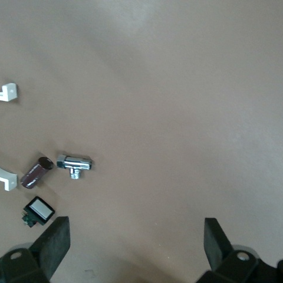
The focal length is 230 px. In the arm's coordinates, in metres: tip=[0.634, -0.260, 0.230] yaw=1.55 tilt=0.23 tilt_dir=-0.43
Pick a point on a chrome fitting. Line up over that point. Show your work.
Chrome fitting: pixel (75, 162)
Going straight down, the gripper lands at: (157, 139)
Offset right in the picture ~ -0.143 m
Offset up in the picture ~ -0.040 m
Picture right, in the arm's axes = (cos(yaw), sin(yaw)) = (cos(1.55), sin(1.55)) = (0.021, 1.000)
Picture up, in the arm's axes = (-sin(yaw), cos(yaw)) = (-1.000, 0.021)
Move = offset right * picture right + offset up * picture up = -0.143 * (0.021, 1.000) + (-0.040) * (-1.000, 0.021) = (0.037, -0.144) m
Goal = tip + move = (0.634, -0.260) + (0.037, -0.144) = (0.671, -0.404) m
Distance to move = sqrt(0.037**2 + (-0.144)**2) = 0.149 m
Lined up already (within 0.02 m)? 0.149 >= 0.02, so no
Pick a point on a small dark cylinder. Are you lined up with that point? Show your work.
Small dark cylinder: pixel (36, 171)
Going straight down, the gripper lands at: (157, 139)
Offset right in the picture ~ -0.216 m
Offset up in the picture ~ -0.055 m
Picture right, in the arm's axes = (cos(yaw), sin(yaw)) = (cos(1.55), sin(1.55)) = (0.021, 1.000)
Picture up, in the arm's axes = (-sin(yaw), cos(yaw)) = (-1.000, 0.021)
Move = offset right * picture right + offset up * picture up = -0.216 * (0.021, 1.000) + (-0.055) * (-1.000, 0.021) = (0.050, -0.217) m
Goal = tip + move = (0.634, -0.260) + (0.050, -0.217) = (0.684, -0.477) m
Distance to move = sqrt(0.050**2 + (-0.217)**2) = 0.223 m
Lined up (within 0.02 m)? 0.223 >= 0.02, so no
